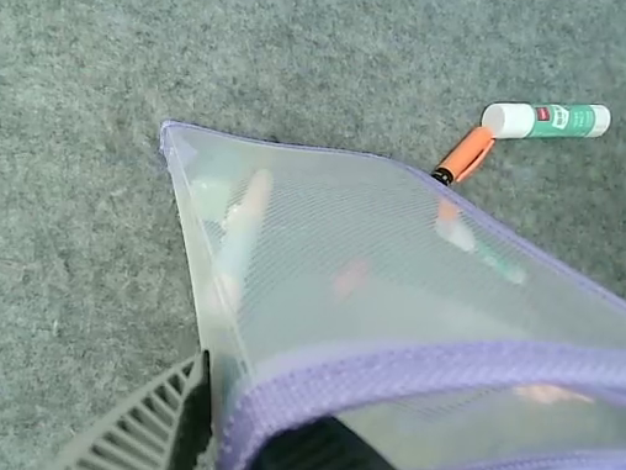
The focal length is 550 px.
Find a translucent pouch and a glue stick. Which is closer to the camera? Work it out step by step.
Translucent pouch: at (301, 247), depth ~ 17.8 cm
Glue stick: at (512, 120), depth ~ 32.1 cm
Depths: 17.8 < 32.1
Closer to the camera: translucent pouch
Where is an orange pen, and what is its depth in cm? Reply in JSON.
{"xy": [468, 154], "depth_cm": 32.0}
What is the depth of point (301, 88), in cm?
30.3
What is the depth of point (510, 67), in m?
0.348
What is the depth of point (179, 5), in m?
0.287
